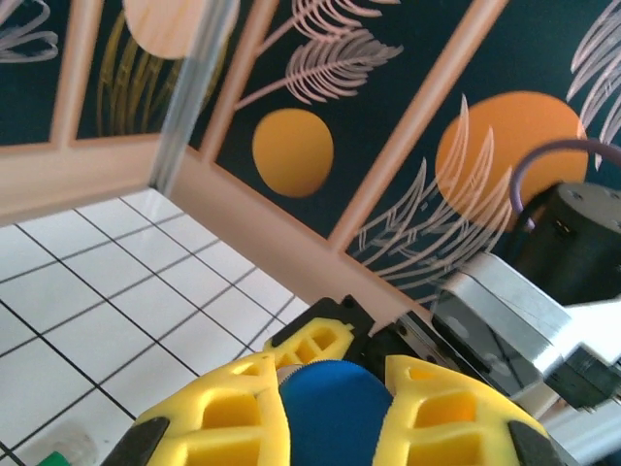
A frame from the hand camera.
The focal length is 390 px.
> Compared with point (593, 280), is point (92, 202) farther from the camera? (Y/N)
Y
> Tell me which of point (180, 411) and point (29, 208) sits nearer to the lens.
Point (180, 411)
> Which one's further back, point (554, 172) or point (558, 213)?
Point (554, 172)
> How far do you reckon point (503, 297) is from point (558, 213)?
Around 3.5 inches
